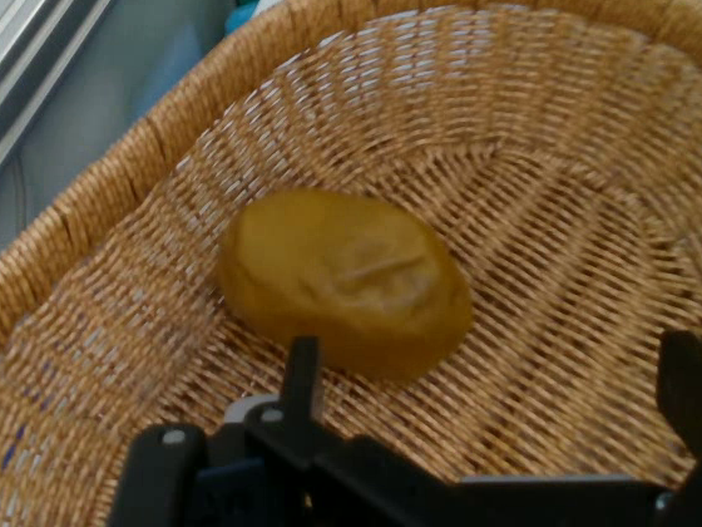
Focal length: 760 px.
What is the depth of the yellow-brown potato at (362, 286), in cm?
26.2
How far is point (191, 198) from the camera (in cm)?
29.1
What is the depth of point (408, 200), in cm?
32.6
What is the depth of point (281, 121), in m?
0.312
